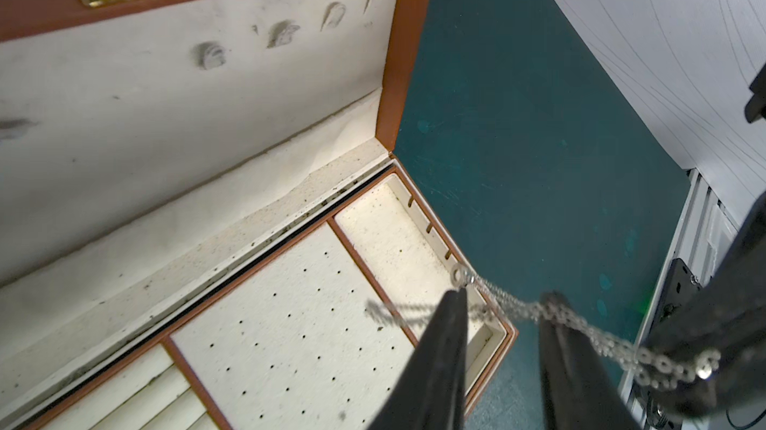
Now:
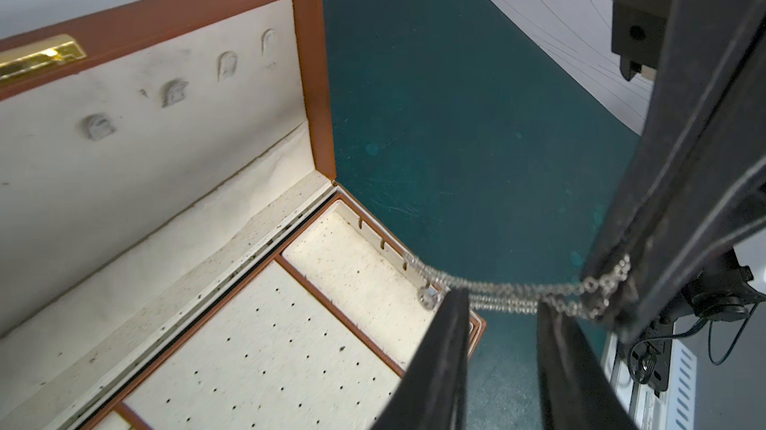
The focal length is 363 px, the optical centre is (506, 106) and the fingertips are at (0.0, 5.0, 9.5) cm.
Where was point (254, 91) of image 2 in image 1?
[348, 47]
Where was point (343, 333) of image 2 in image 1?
[383, 312]
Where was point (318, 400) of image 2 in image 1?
[351, 377]
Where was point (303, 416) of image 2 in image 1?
[335, 391]
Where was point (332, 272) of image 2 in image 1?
[376, 246]
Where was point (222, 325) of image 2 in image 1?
[271, 279]
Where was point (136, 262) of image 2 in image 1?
[205, 198]
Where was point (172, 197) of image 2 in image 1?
[250, 139]
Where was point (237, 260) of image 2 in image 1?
[292, 214]
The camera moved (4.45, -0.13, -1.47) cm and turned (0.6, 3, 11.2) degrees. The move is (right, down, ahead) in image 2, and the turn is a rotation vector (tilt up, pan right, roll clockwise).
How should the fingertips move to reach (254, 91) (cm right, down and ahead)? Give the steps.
Match in image 1: (348, 47)
Lens distortion: small
Corrected for the turn = (348, 47) rotated by (-0.6, -3, -11.2) degrees = (317, 84)
Shift in x = 317 - 254 = 63 px
Pixels from centre = 317 - 506 = -189 px
Depth = (focal length × move right - pixels from centre × move ahead) / shift = (363 × 4.45 - (-189) × (-1.47)) / 63 = (1615.35 - 277.83) / 63 = 1337.52 / 63 = 21.2 cm
Right of the camera = (x - centre x) × depth / focal length = (254 - 506) × 21.2 / 363 = -14.7 cm
Down from the camera = (y - centre y) × depth / focal length = (91 - 106) × 21.2 / 363 = -0.9 cm
From the fingertips = (right, down, depth) - fingertips = (-14.7, -0.9, 21.2) - (0.0, 5.0, 9.5) = (-14.7, -5.9, 11.7) cm
Between the fingers? no
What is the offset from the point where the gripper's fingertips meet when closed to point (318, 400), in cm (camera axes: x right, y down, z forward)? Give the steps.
Match in image 1: (351, 377)
Lens distortion: small
Corrected for the turn = (351, 377) rotated by (-0.6, -3, -11.2) degrees = (385, 416)
Shift in x = 385 - 318 = 67 px
Pixels from centre = 385 - 506 = -121 px
Depth = (focal length × move right - pixels from centre × move ahead) / shift = (363 × 4.45 - (-121) × (-1.47)) / 67 = (1615.35 - 177.87) / 67 = 1437.48 / 67 = 21.5 cm
Right of the camera ≈ -11.2 cm
Down from the camera ≈ 16.4 cm
From the fingertips = (right, down, depth) - fingertips = (-11.2, 16.4, 21.5) - (0.0, 5.0, 9.5) = (-11.2, 11.4, 12.0) cm
Between the fingers? no
